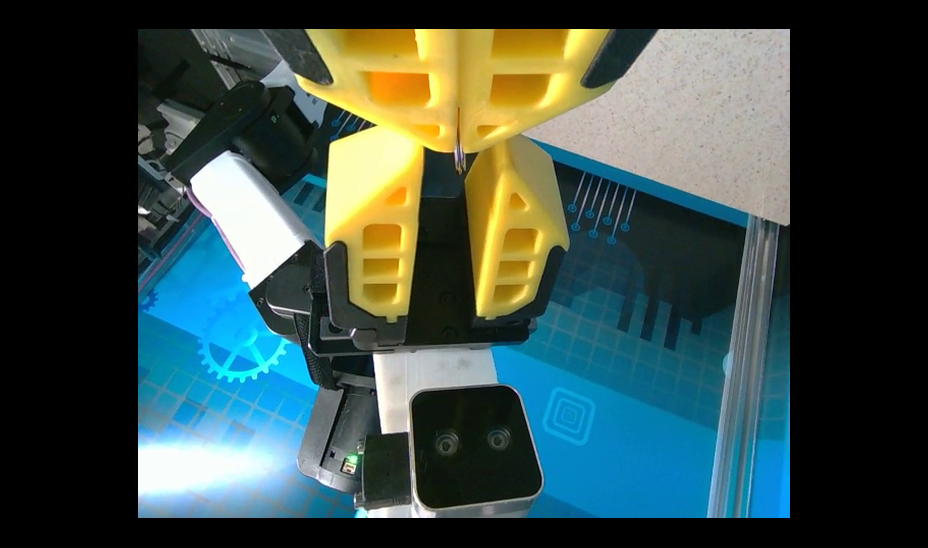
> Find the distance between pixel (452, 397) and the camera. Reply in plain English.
Pixel (452, 397) appears at a camera distance of 153 mm.
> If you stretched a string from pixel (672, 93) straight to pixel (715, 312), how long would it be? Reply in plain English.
A straight line from pixel (672, 93) to pixel (715, 312) would be 392 mm long.
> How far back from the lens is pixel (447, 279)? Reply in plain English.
Relative to the camera, pixel (447, 279) sits at a depth of 170 mm.
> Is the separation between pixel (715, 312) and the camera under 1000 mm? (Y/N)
Y.
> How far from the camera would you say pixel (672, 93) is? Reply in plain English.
Pixel (672, 93) appears at a camera distance of 600 mm.
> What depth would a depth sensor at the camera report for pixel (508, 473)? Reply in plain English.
The estimated depth of pixel (508, 473) from the camera is 132 mm.
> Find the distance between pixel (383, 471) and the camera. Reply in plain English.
The scene depth at pixel (383, 471) is 134 mm.
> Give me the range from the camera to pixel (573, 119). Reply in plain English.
Looking through the camera, pixel (573, 119) is about 713 mm away.
